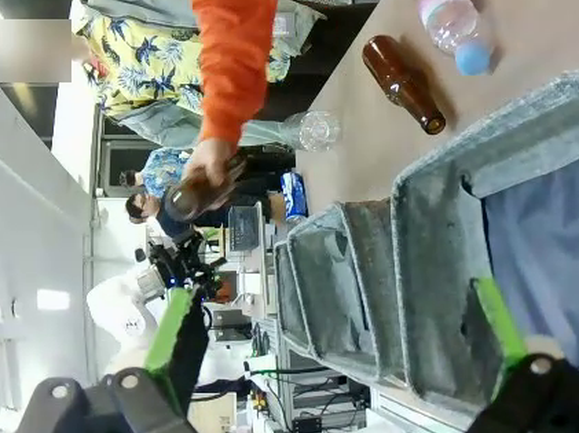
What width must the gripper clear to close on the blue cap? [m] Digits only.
0.033

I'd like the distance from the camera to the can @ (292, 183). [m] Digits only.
1.221

